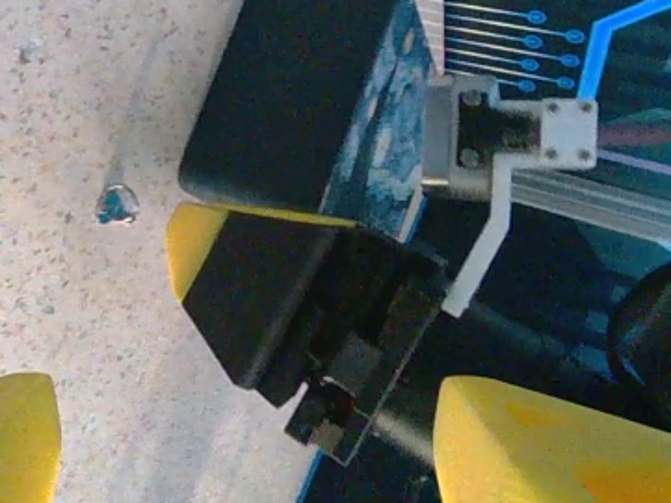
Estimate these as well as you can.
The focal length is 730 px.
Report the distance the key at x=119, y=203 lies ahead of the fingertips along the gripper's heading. Looks like 19.6 centimetres.
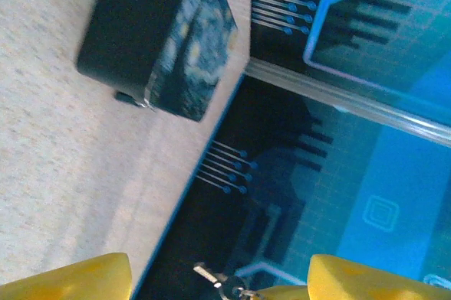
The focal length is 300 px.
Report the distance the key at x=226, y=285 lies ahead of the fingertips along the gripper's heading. Looks like 3.7 centimetres.
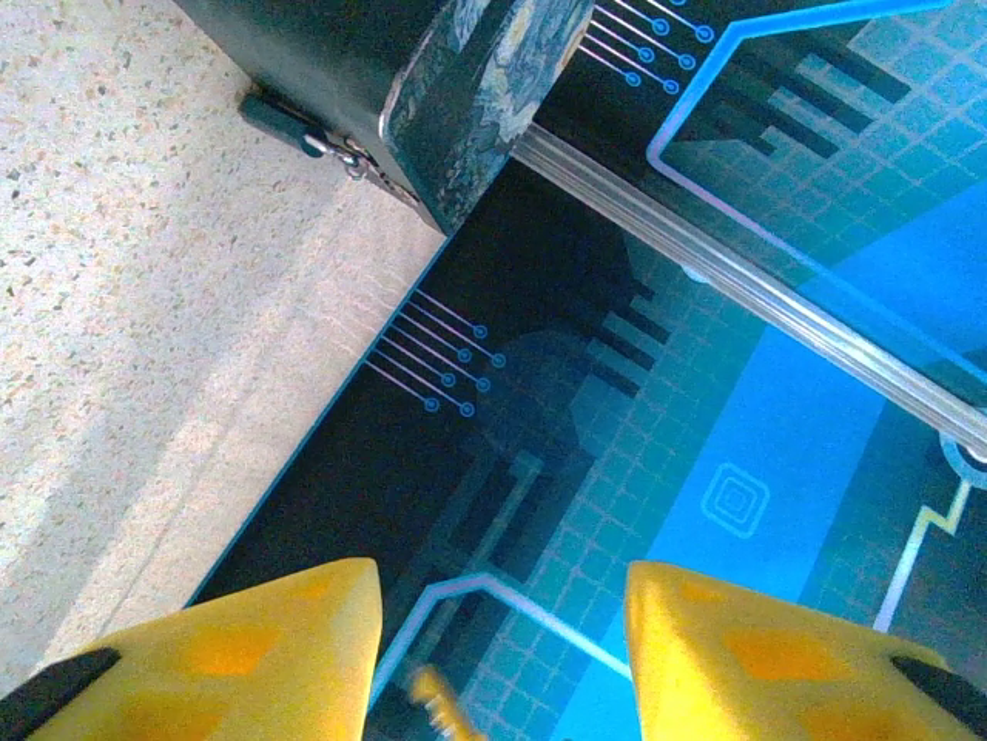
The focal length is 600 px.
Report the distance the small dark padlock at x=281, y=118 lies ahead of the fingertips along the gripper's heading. Looks like 16.3 centimetres.
